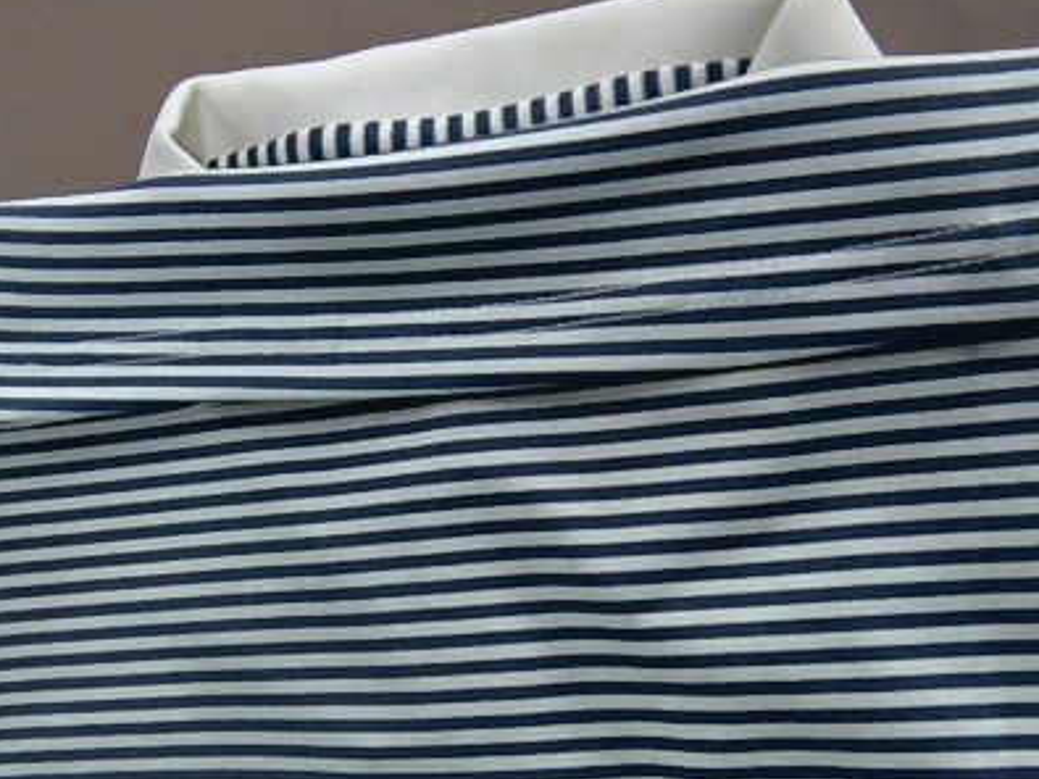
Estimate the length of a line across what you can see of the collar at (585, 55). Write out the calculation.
Actual size ≈ 16.8 cm
Opposite edges: (147, 144), (848, 3)
Size in the image = √((848 - 147)² + (144 - 3)²) = 715 px
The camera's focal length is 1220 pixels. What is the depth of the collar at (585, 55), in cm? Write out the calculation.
Depth = focal length × actual size / size in the image = 1220 × 16.8 / 715 = 28.7 cm
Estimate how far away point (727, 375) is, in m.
0.26
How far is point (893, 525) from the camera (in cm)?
25.4
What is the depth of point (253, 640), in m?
0.29
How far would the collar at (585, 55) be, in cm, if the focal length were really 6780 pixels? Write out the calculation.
Depth = focal length × actual size / size in the image = 6780 × 16.8 / 715 = 159.3 cm
